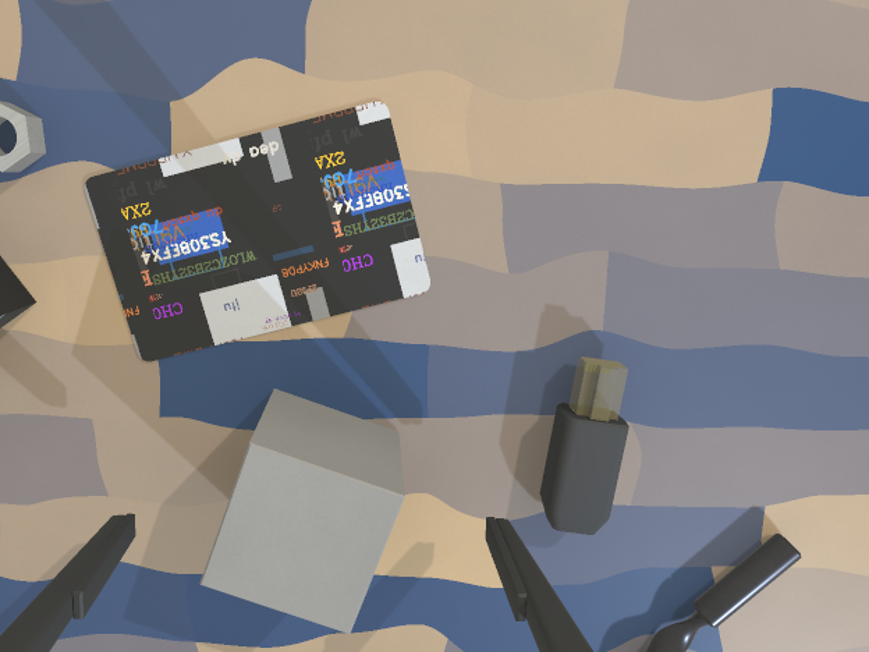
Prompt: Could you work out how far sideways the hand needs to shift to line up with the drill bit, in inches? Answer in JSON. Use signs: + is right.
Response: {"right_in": 4.7}

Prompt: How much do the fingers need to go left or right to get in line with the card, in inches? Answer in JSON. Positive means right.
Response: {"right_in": -0.6}

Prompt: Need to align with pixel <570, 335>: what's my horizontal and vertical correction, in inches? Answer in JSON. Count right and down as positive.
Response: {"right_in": 2.9, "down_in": -1.9}

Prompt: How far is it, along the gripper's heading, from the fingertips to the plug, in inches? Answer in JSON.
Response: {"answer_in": 0.2}

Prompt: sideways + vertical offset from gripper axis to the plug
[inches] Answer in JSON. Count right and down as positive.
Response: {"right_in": 2.9, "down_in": -0.7}

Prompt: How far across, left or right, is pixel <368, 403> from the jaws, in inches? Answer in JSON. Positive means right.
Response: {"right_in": 0.6}

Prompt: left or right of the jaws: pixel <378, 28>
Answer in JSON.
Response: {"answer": "right"}

